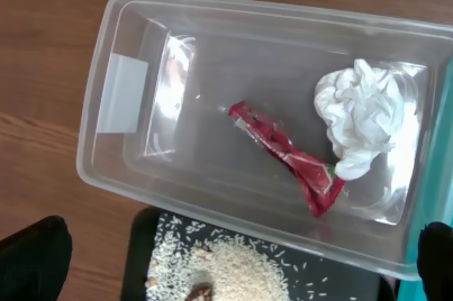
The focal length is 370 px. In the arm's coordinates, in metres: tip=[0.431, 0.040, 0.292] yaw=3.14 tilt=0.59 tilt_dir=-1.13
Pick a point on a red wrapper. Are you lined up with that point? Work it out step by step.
Red wrapper: pixel (320, 185)
Spot straight below the gripper: (321, 162)
Gap right in the picture ≈ -0.001 m
Gap up in the picture ≈ -0.024 m
Picture right, in the arm's axes = (cos(yaw), sin(yaw)) = (cos(3.14), sin(3.14)) = (-1.000, 0.002)
Picture up, in the arm's axes = (-sin(yaw), cos(yaw)) = (-0.002, -1.000)
Move = gap right * picture right + gap up * picture up = -0.001 * (-1.000, 0.002) + (-0.024) * (-0.002, -1.000) = (0.001, 0.024) m
Goal = tip + move = (0.431, 0.040) + (0.001, 0.024) = (0.432, 0.064) m
Length of the move = sqrt(0.001^2 + 0.024^2) = 0.024 m
Lined up (within 0.02 m)? 0.024 >= 0.02, so no
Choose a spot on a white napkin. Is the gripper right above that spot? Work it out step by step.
White napkin: pixel (359, 96)
Spot straight below the gripper: (321, 162)
Gap right in the picture ≈ 0.035 m
Gap up in the picture ≈ 0.060 m
Picture right, in the arm's axes = (cos(yaw), sin(yaw)) = (cos(3.14), sin(3.14)) = (-1.000, 0.002)
Picture up, in the arm's axes = (-sin(yaw), cos(yaw)) = (-0.002, -1.000)
Move = gap right * picture right + gap up * picture up = 0.035 * (-1.000, 0.002) + 0.060 * (-0.002, -1.000) = (-0.035, -0.060) m
Goal = tip + move = (0.431, 0.040) + (-0.035, -0.060) = (0.396, -0.020) m
Length of the move = sqrt((-0.035)^2 + (-0.060)^2) = 0.069 m
Lined up (within 0.02 m)? 0.069 >= 0.02, so no
